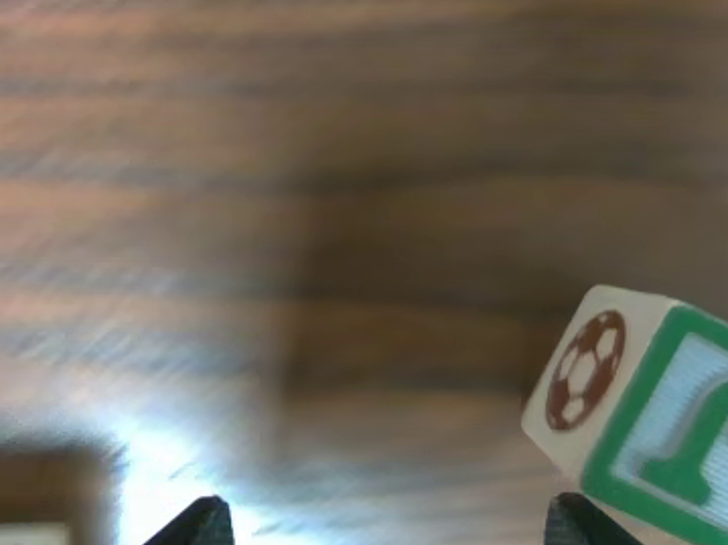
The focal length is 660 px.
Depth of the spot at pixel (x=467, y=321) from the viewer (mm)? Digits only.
117
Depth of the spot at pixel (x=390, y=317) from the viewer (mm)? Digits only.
116
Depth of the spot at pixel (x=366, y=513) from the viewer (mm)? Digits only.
118
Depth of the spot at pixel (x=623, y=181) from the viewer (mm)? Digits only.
116
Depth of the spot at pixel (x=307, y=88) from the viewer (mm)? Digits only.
114
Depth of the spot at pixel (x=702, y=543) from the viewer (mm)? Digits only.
89
